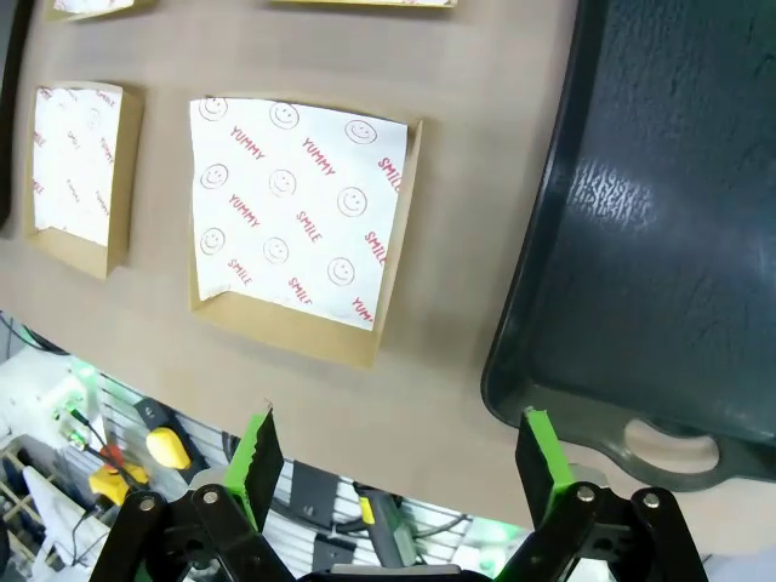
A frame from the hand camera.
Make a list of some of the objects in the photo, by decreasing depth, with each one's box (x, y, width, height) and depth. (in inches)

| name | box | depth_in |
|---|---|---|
| white printed paper liner | [32, 87, 90, 160] | 11.2 |
| white printed paper liner | [190, 98, 217, 232] | 10.3 |
| black plastic tray | [483, 0, 293, 491] | 8.7 |

